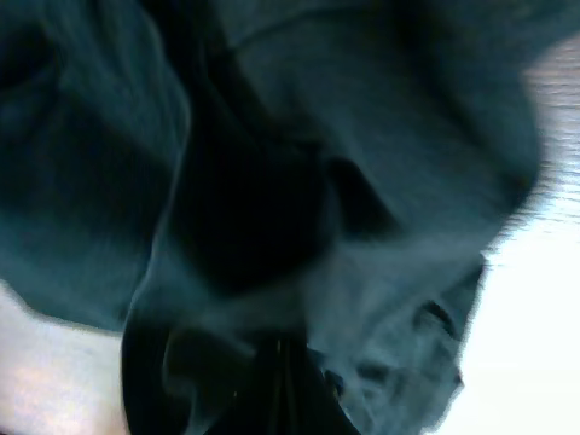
Input: Say how far pixel (434, 407) is from pixel (520, 343). I need it in millimetres.
Output: 48 mm
Input: I'd like the distance from the camera to pixel (71, 126). I need it in millimetres.
Output: 165 mm
Input: Find the distance between pixel (434, 407) and the camera. I need it in millimetres.
Output: 180 mm
Input: Next, the distance between pixel (504, 301) and pixel (308, 373). I need it in millimetres.
Output: 115 mm
Input: pixel (264, 116) vs pixel (308, 373), which is further away
Output: Pixel (264, 116)
Input: how far away is pixel (238, 98) from pixel (264, 116)
I need it in millimetres.
Output: 11 mm
